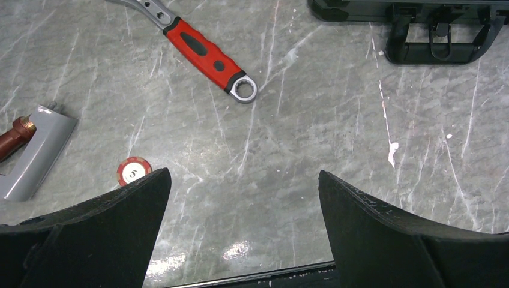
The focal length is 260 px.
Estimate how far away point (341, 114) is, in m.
0.33
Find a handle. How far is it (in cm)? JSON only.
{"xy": [16, 137], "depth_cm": 27.7}
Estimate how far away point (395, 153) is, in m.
0.33
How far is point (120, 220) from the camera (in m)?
0.09
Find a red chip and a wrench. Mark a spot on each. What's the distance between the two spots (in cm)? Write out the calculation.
Red chip: pixel (135, 168), depth ≈ 30.4 cm
Wrench: pixel (202, 52), depth ≈ 30.7 cm
Offset in the image plane ≈ 15.8 cm
Depth offset = 30.7 - 30.4 = 0.3 cm
Straight-line distance = sqrt(offset in the image plane^2 + depth offset^2) = sqrt(15.8^2 + 0.3^2) = 15.8 cm
